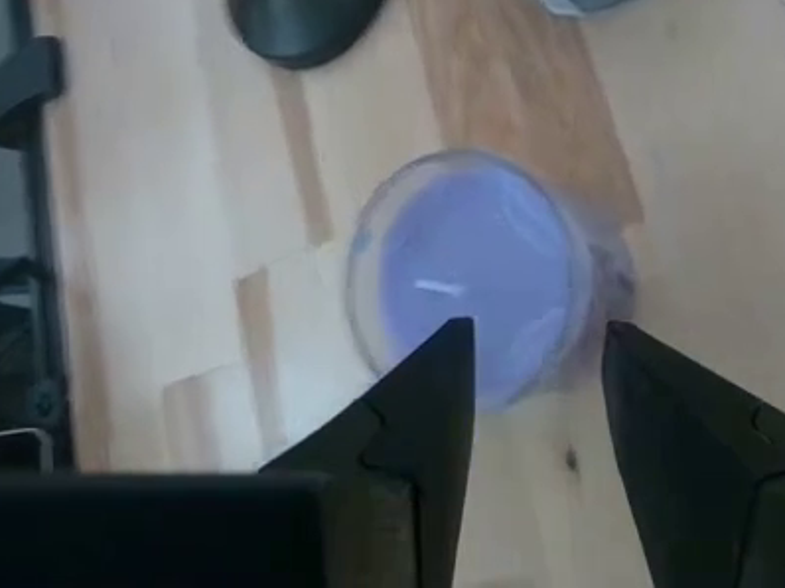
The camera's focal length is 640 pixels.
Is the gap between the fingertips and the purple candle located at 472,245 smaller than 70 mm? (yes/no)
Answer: yes
